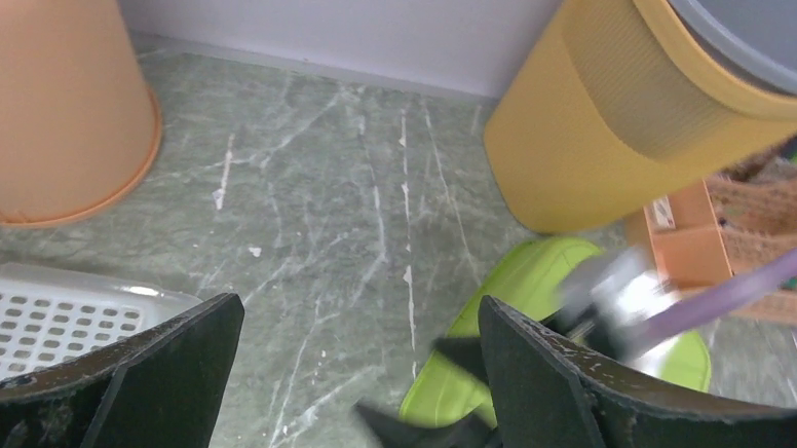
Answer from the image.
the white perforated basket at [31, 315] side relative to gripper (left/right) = left
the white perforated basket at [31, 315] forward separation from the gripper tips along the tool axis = 12.9 cm
